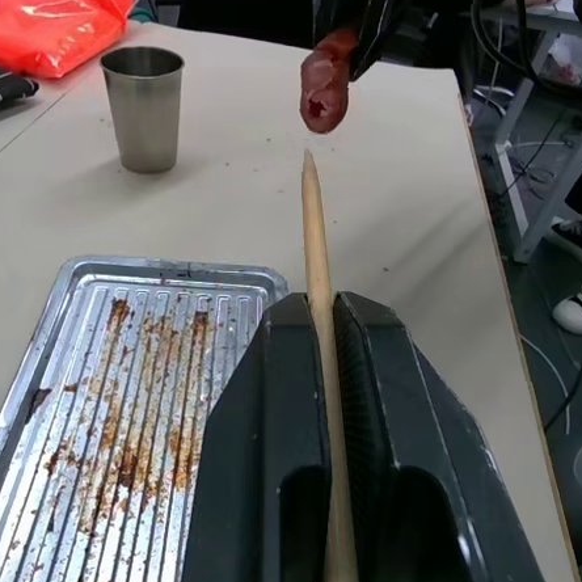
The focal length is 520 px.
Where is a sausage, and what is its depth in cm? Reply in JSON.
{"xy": [325, 70], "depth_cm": 17.7}
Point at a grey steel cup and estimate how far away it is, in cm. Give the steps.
Position in the image: (142, 74)
Opposite edges: (142, 47), (142, 172)
Size in pixels = 172 - 47 = 125 px
Actual size ≈ 9.7 cm
Distance from the camera = focal length * actual size / size in pixels = 520 * 9.7 / 125 = 40.4 cm
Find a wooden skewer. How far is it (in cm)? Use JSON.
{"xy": [340, 564], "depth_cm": 6.6}
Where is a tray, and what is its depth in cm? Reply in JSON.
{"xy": [77, 505], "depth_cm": 21.4}
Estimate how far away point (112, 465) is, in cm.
22.9
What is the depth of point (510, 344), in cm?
31.2
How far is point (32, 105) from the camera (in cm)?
49.4
